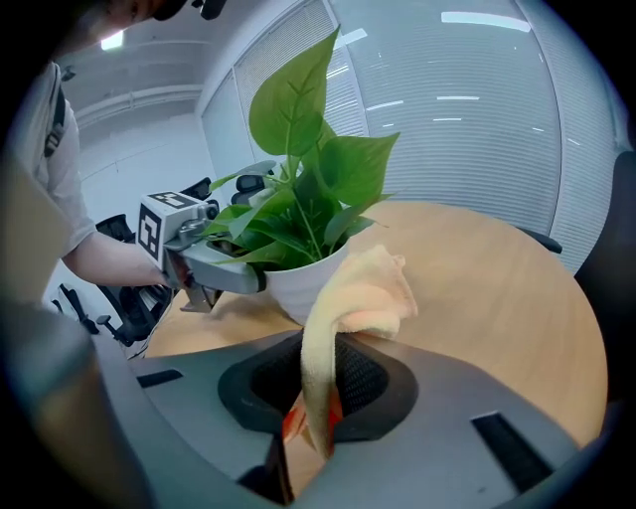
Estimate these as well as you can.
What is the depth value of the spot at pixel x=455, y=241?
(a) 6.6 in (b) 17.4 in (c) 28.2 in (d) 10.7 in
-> d
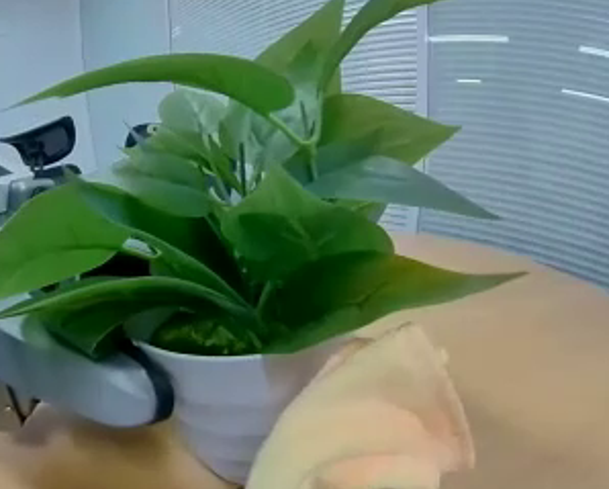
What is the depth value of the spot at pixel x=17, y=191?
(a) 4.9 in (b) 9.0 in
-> a
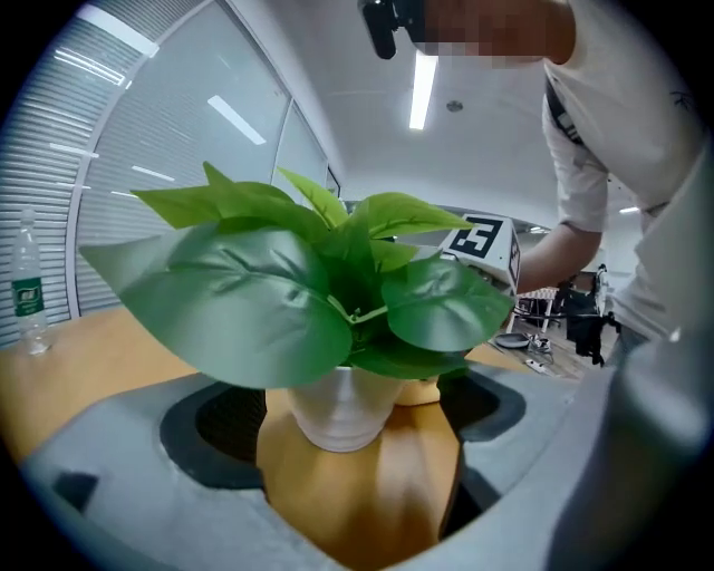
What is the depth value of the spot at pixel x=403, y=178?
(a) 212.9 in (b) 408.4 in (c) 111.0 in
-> c
